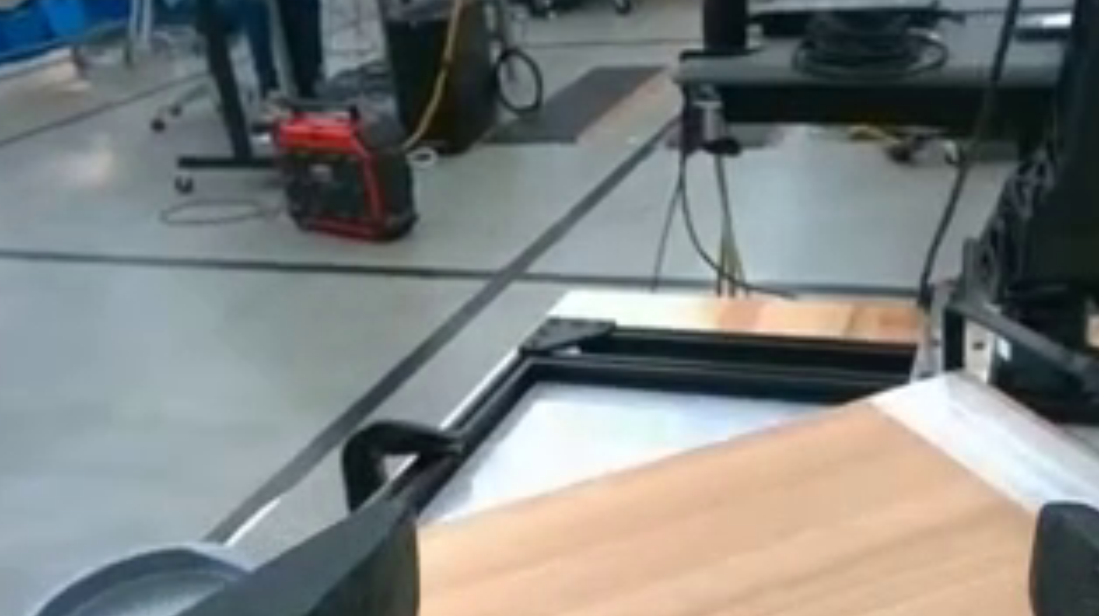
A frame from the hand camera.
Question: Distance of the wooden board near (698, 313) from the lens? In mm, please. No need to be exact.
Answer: approximately 940 millimetres

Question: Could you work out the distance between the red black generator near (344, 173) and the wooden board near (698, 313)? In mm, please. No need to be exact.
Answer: approximately 3004 millimetres

